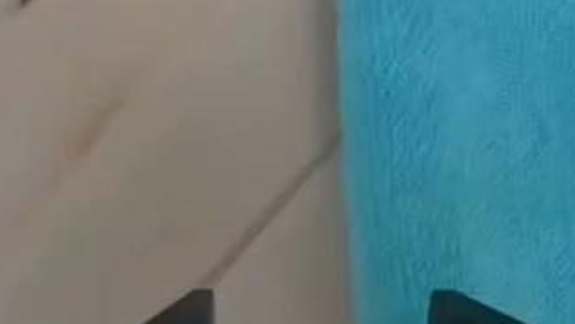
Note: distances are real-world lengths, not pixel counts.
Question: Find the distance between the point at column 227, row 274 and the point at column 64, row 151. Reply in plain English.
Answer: Approximately 48 mm.

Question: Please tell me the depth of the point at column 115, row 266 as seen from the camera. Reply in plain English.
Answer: Estimated at 136 mm.

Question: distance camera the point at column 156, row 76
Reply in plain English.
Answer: About 139 mm from the camera.

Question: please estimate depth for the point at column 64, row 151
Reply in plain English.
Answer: Around 136 mm.

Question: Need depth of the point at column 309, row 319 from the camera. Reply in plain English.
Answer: 141 mm, roughly.

